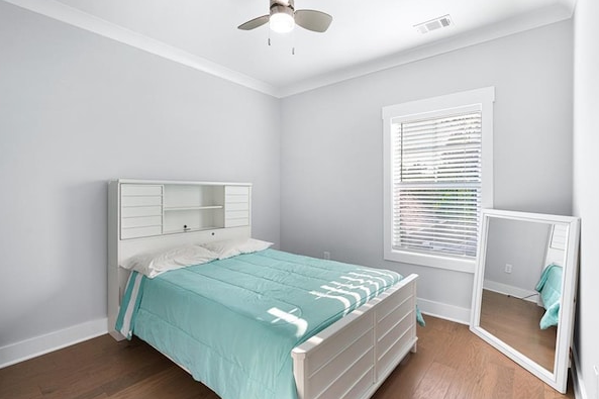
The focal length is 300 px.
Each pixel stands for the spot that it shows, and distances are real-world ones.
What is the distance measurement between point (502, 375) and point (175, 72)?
4.05m

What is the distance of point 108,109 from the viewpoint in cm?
286

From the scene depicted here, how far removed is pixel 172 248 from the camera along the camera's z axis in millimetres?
2991

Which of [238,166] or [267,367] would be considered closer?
[267,367]

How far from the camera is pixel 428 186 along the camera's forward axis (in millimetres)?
3233

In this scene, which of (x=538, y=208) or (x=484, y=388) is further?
(x=538, y=208)

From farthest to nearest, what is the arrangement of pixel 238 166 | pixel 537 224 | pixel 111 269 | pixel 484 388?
pixel 238 166 > pixel 111 269 > pixel 537 224 > pixel 484 388

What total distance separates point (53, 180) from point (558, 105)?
14.0 ft

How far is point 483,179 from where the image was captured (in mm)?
2838

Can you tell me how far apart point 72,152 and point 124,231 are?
0.82 metres

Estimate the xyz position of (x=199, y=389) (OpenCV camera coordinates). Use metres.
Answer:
(-0.67, 1.27, 2.04)

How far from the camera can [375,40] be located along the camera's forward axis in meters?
3.01

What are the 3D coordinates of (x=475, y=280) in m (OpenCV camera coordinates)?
(1.63, 0.75, 2.76)

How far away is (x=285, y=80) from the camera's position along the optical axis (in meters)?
4.14

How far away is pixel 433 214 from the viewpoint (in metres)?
3.22

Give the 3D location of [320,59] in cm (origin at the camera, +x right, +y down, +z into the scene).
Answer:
(25, -162, 345)

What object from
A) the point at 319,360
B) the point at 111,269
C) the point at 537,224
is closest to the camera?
the point at 319,360

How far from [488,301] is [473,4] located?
2.53 metres

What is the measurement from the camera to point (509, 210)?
8.81 ft

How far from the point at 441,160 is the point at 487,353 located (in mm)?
1806

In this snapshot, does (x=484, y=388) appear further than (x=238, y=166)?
No

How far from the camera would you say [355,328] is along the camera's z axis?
5.69 ft

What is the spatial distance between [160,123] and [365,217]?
101 inches
